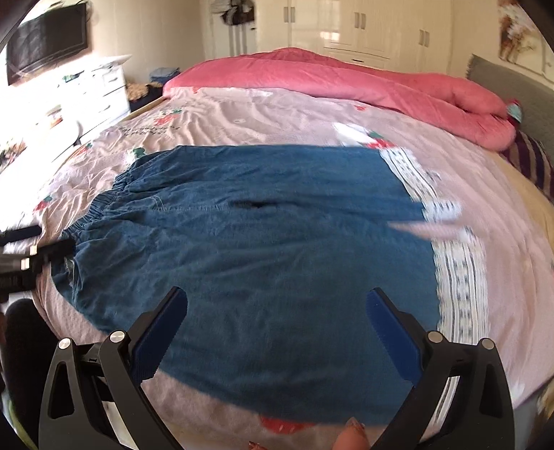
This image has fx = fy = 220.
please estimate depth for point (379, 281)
18.0 cm
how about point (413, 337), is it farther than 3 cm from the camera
yes
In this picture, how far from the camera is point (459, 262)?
19.1 cm
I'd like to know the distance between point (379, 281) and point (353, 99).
64.1 cm
